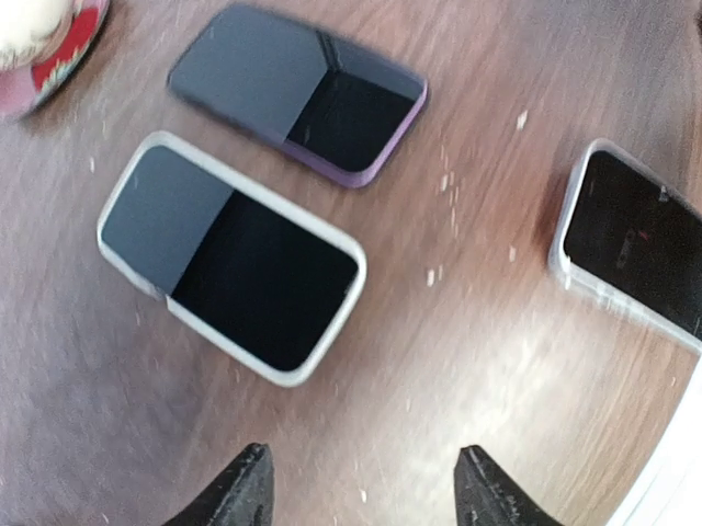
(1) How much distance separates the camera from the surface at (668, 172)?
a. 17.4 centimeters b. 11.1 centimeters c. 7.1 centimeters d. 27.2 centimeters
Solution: a
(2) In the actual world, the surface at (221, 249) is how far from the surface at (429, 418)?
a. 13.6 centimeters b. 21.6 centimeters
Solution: a
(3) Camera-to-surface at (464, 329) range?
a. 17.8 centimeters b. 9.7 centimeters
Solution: a
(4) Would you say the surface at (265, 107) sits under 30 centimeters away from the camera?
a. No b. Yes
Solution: b
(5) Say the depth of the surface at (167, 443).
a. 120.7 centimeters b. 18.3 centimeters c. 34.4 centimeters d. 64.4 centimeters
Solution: b
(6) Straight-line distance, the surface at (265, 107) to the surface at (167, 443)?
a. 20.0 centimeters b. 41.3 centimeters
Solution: a
